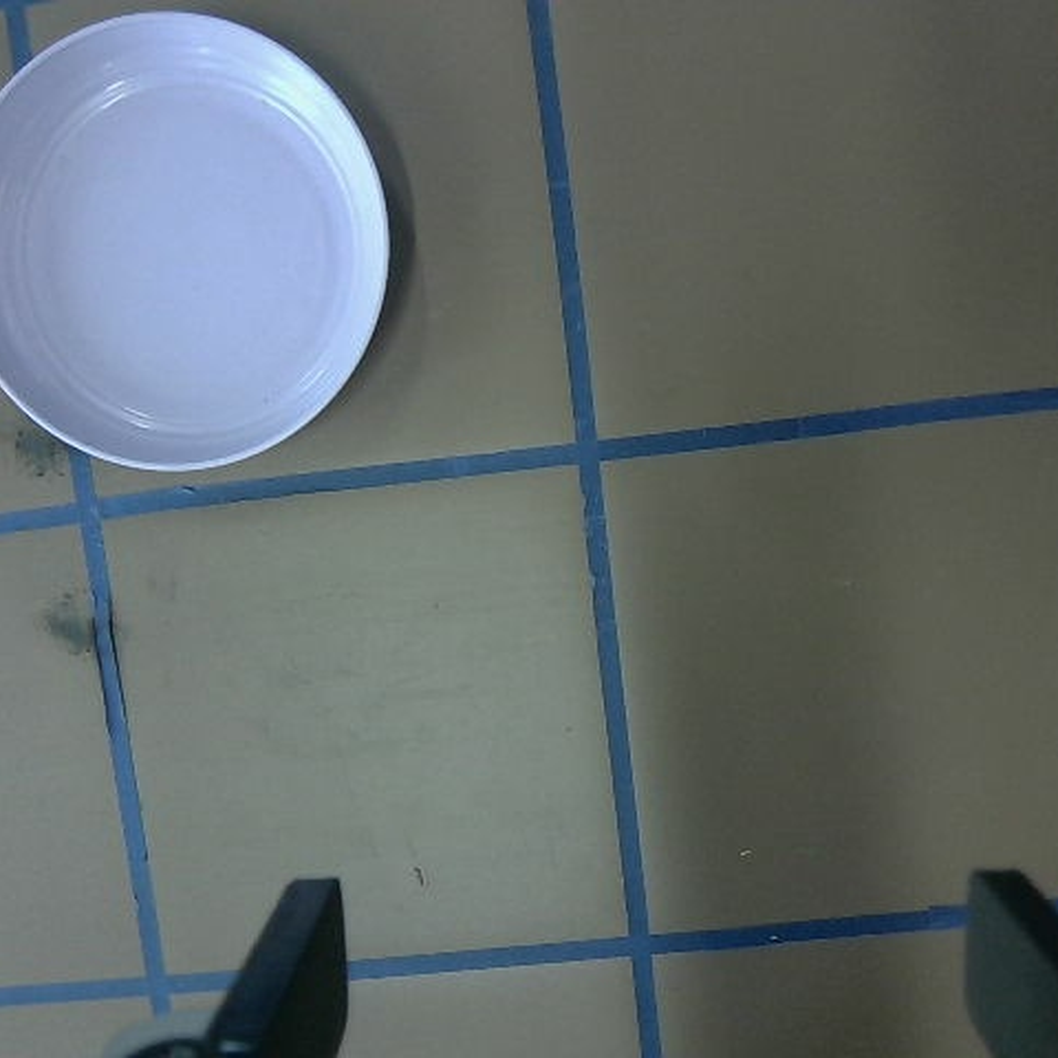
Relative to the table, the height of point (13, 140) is 0.018 metres.
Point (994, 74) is 0.000 metres above the table.
